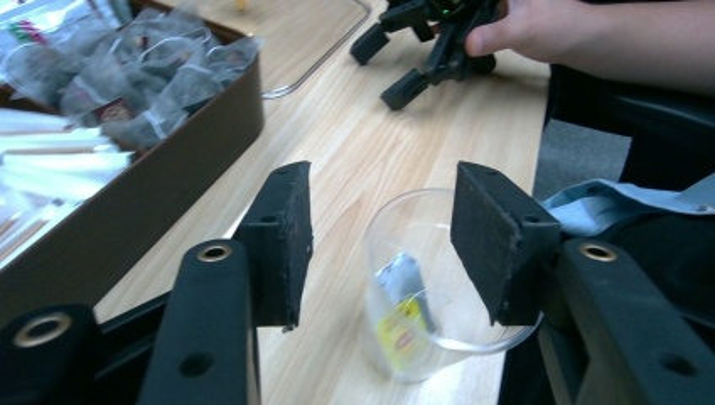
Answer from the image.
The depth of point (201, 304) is 6.1 cm.
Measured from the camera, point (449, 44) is 31.0 cm away.
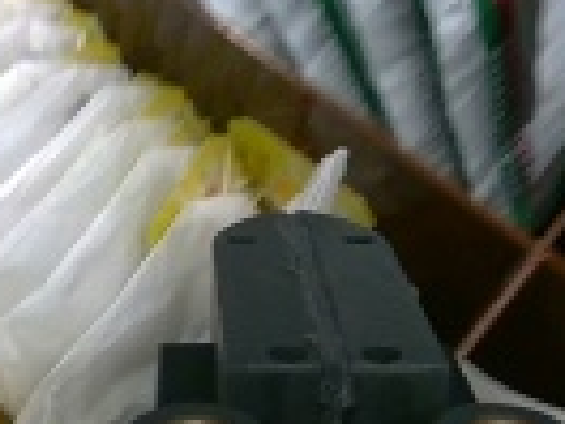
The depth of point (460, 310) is 15.6 cm.
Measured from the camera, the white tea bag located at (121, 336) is 14.6 cm away.
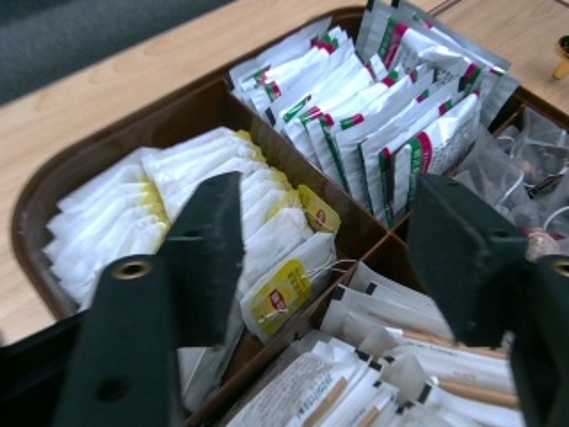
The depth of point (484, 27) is 34.7 cm.
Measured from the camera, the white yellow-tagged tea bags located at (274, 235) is 19.5 cm away.
